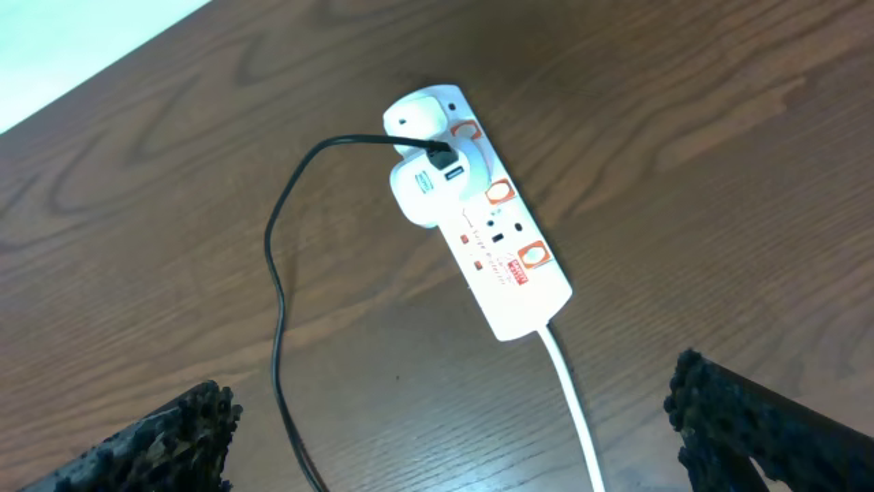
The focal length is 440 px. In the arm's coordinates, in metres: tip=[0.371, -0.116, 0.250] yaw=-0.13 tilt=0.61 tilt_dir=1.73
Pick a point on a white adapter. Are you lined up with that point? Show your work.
White adapter: at (413, 198)
Going straight down, the gripper lands at: (496, 341)
Offset right in the picture ≈ -0.054 m
Offset up in the picture ≈ 0.099 m
Picture right, in the arm's axes = (cos(yaw), sin(yaw)) = (cos(-0.13), sin(-0.13)) = (0.992, -0.130)
Picture up, in the arm's axes = (-sin(yaw), cos(yaw)) = (0.130, 0.992)
Move = offset right × picture right + offset up × picture up = -0.054 × (0.992, -0.130) + 0.099 × (0.130, 0.992) = (-0.041, 0.105) m
Target = tip + move = (0.371, -0.116) + (-0.041, 0.105) = (0.330, -0.011) m
Distance to move = √((-0.041)² + 0.105²) = 0.113 m
Lined up (within 0.02 m)? 0.113 ≥ 0.02, so no
